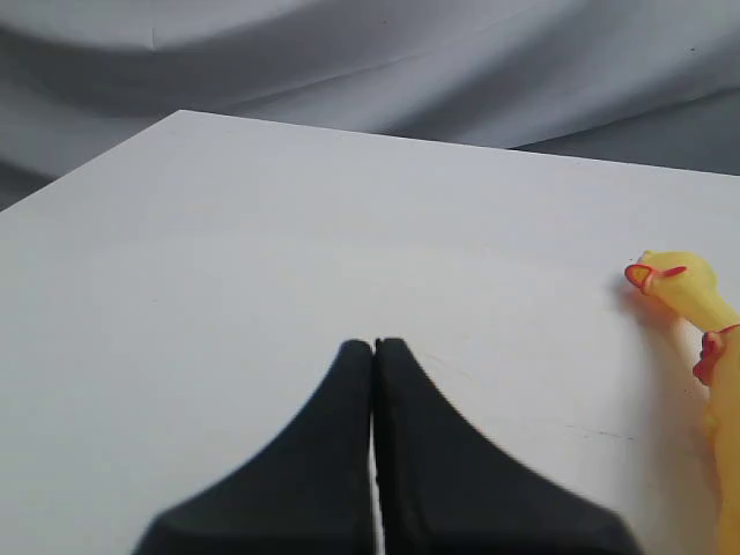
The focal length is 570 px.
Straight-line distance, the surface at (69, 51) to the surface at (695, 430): 112.9 cm.
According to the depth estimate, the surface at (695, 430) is 33.6 cm from the camera.
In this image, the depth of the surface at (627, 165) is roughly 65.0 cm.
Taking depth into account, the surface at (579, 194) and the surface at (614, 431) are 31.3 cm apart.
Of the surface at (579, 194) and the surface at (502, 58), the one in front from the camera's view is the surface at (579, 194).
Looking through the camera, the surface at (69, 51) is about 105.1 cm away.
